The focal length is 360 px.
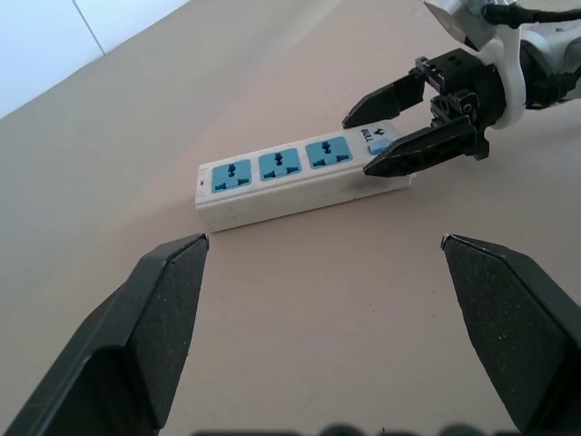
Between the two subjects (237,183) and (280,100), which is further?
(280,100)

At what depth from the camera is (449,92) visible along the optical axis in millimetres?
257

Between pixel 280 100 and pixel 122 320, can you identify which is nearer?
pixel 122 320

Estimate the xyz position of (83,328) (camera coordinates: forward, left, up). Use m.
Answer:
(0.062, 0.037, -0.019)

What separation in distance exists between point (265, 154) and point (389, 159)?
10.9cm

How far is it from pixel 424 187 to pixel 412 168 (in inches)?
1.64

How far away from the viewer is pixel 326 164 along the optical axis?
286 millimetres

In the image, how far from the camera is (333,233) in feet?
0.910

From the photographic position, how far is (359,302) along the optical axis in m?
0.236

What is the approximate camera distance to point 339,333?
22.5 centimetres

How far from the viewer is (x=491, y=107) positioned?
24.9 cm

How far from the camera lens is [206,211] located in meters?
0.289

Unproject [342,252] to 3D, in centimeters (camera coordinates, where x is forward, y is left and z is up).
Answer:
(26.4, -3.8, -2.5)

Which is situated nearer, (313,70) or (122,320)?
(122,320)

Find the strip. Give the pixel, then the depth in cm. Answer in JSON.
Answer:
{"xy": [282, 177], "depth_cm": 28.7}

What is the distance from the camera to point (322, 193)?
0.946 feet

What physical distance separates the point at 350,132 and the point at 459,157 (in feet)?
0.315

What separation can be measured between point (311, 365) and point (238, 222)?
5.19 inches
